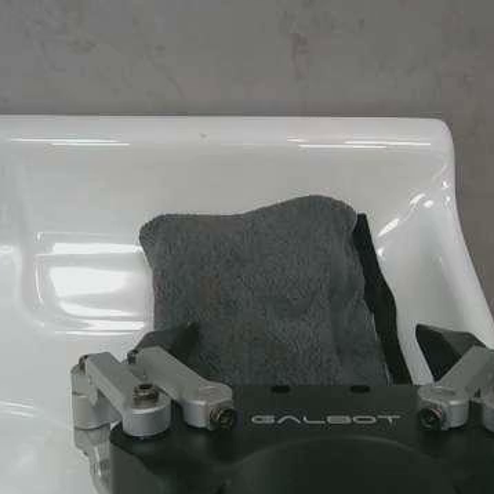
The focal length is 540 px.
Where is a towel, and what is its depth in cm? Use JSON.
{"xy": [260, 282], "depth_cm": 22.3}
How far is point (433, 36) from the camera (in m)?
0.255
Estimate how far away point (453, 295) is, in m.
0.240
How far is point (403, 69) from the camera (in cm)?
26.7
